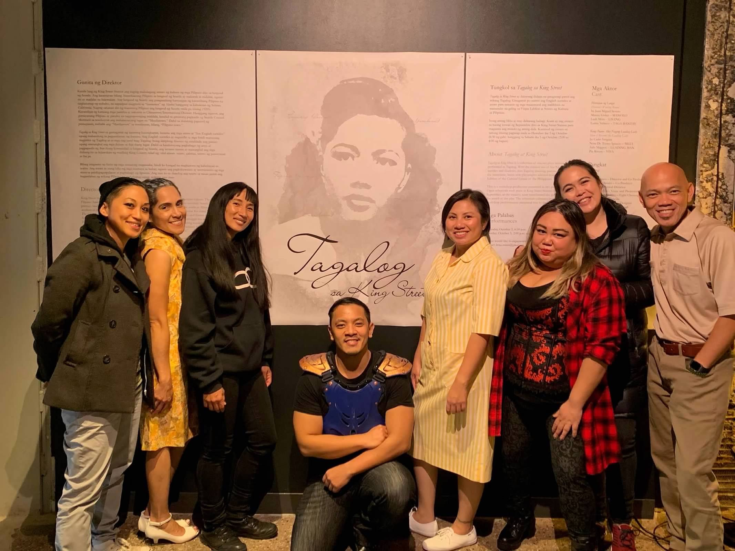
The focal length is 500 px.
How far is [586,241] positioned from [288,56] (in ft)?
5.54

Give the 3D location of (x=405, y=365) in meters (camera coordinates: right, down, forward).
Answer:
(0.17, 0.41, 2.26)

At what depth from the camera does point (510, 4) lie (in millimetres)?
2527

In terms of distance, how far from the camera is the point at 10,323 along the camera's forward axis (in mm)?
2648

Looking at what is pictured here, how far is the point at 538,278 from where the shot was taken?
211 centimetres

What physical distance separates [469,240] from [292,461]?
1.53 m

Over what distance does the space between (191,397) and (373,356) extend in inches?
36.2

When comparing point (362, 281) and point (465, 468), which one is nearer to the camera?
point (465, 468)

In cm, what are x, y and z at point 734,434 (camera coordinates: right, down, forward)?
(193, 84, 265)

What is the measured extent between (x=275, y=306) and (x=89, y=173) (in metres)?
1.18

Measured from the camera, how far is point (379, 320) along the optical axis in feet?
8.75

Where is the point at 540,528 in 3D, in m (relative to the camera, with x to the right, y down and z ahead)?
(0.89, 1.31, 2.59)

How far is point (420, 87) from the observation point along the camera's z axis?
8.38 feet

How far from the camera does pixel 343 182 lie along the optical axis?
8.54 ft

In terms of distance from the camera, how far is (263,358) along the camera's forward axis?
2506 mm

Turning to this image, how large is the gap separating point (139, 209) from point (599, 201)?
200 cm

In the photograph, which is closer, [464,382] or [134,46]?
[464,382]

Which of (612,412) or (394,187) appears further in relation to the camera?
(394,187)

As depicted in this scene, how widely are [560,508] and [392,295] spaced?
132cm

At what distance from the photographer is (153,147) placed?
2596 millimetres

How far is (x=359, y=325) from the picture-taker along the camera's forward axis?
2139 millimetres
